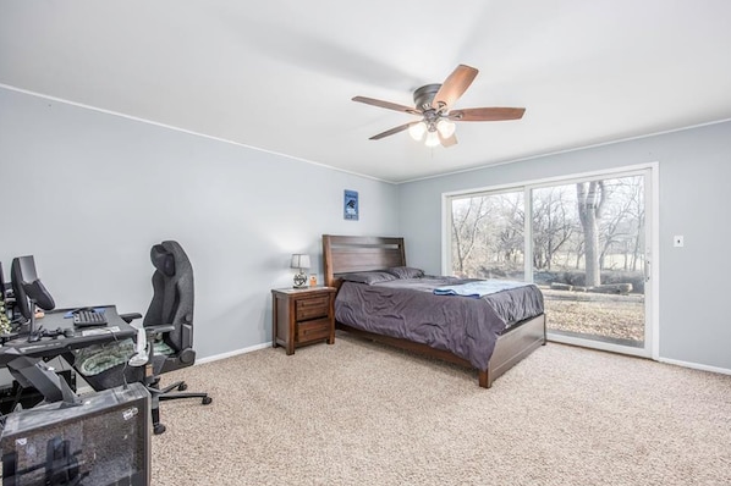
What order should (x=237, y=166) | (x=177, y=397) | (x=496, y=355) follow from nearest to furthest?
(x=177, y=397), (x=496, y=355), (x=237, y=166)

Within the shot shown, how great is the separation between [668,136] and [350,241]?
12.3 feet

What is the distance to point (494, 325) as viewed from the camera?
9.55 ft

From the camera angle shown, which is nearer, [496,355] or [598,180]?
[496,355]

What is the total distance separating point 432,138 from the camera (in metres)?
2.64

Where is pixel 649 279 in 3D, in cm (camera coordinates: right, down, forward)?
(303, 39, 356)

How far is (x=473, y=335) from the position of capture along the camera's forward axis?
9.72 feet

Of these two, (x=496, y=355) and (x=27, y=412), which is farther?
(x=496, y=355)

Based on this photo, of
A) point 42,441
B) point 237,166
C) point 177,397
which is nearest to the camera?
point 42,441

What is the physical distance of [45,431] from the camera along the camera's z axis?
4.82 ft

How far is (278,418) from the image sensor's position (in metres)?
2.34

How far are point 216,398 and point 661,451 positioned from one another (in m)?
3.00

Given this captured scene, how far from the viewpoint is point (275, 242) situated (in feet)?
13.5

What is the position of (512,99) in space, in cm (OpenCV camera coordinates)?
(117, -114, 267)

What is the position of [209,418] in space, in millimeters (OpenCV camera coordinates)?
(-1094, 1231, 2325)

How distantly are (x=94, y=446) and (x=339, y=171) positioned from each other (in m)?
4.00

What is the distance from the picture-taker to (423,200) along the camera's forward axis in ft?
18.2

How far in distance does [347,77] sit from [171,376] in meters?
2.99

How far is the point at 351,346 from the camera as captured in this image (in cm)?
402

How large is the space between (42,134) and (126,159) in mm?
547

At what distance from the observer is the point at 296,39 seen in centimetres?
192

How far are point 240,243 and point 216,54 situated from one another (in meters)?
2.12

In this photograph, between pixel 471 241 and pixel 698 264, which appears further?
pixel 471 241
